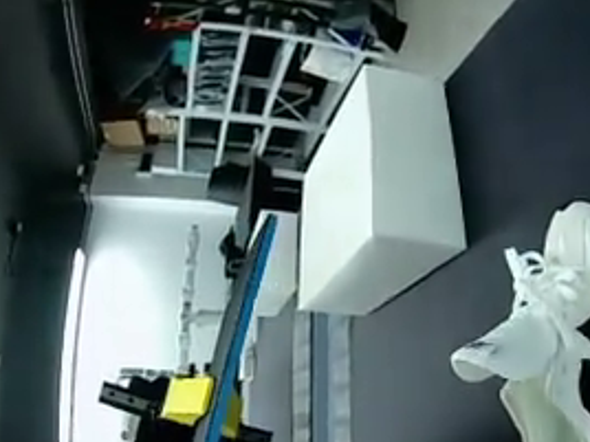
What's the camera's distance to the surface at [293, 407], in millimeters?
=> ~1465 millimeters
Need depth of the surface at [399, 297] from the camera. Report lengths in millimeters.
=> ~786 millimeters
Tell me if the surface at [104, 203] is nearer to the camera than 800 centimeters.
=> Yes
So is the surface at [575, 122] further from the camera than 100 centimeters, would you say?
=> No
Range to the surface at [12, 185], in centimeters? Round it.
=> ~426 centimeters
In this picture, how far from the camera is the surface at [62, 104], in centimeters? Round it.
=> ~429 centimeters
